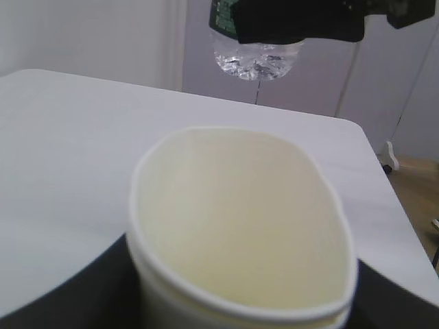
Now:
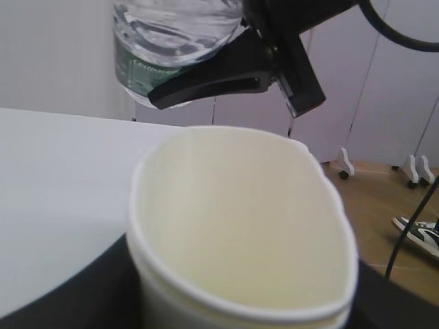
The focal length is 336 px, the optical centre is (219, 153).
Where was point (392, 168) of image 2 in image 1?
[437, 165]
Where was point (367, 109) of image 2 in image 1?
[418, 102]
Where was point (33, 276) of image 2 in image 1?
[117, 217]
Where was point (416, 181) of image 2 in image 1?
out of view
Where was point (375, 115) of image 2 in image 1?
[426, 109]
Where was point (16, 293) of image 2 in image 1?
[105, 229]
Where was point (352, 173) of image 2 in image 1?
[396, 168]
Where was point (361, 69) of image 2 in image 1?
[414, 59]
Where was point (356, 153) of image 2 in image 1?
[402, 147]
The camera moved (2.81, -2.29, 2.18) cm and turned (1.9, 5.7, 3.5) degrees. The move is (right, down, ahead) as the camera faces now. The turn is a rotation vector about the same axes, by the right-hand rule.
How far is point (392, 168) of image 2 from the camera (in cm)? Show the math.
Match in image 1: (437, 165)
Lens distortion: small
With the camera's turn undone = (437, 165) rotated by (-1.9, -5.7, -3.5) degrees = (393, 164)
Disparity in y = 164 − 168 = -4 px, too small to triangulate
Depth by eye ≈ 194.6 cm
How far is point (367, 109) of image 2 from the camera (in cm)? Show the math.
Match in image 1: (418, 102)
Lens distortion: small
With the camera's turn undone = (418, 102) rotated by (-1.9, -5.7, -3.5) degrees = (372, 105)
Disparity in x = 372 − 367 = 5 px, too small to triangulate
Depth by eye ≈ 173.5 cm
